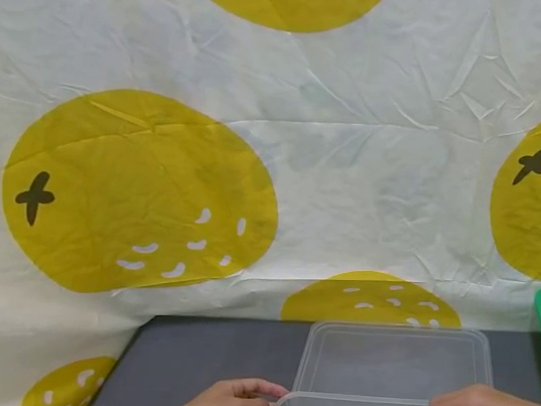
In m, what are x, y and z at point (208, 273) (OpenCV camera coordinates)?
(-0.092, 0.122, 0.756)

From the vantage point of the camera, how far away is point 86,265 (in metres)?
0.702

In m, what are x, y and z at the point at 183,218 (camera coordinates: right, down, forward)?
(-0.117, 0.028, 0.711)

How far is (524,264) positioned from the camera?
62.5 cm

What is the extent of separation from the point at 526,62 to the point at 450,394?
39.5 centimetres

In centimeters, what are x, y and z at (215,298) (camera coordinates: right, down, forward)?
(-8.6, 17.3, 78.7)

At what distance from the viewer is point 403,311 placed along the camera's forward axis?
0.730m

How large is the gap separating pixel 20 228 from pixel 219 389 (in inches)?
11.69

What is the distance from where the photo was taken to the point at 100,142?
2.077 feet

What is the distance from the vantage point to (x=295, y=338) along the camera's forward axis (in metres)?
0.766

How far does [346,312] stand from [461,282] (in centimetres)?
20.2

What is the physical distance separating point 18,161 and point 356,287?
0.453m

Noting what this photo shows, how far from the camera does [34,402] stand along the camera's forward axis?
23.69 inches

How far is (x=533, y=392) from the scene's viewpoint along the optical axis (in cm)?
58.7

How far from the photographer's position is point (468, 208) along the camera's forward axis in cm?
58.6

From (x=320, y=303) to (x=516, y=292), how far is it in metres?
0.314

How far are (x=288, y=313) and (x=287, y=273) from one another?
104 millimetres

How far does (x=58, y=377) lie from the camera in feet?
2.163
